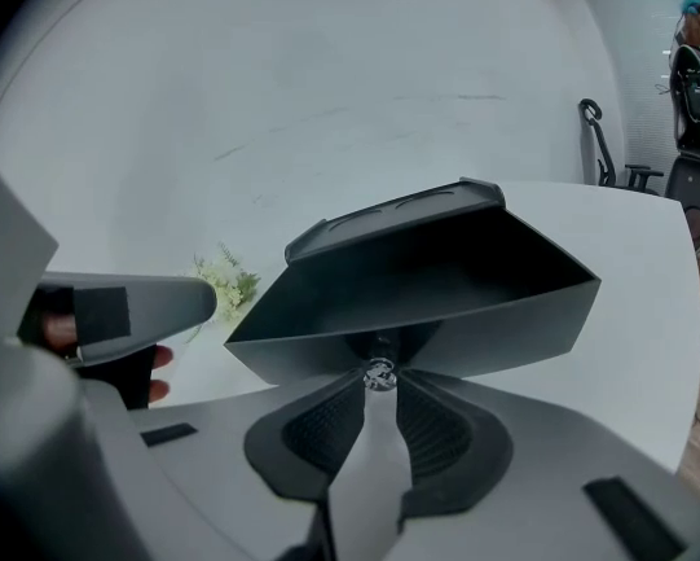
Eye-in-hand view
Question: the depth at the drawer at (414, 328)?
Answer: 10.4 cm

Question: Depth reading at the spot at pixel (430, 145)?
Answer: 46.1 cm

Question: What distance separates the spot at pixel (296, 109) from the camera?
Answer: 36.0 cm

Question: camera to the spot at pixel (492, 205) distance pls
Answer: 13.8 cm

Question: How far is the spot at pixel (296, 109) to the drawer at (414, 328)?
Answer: 51.4 cm

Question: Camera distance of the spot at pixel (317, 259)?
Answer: 21.3 cm

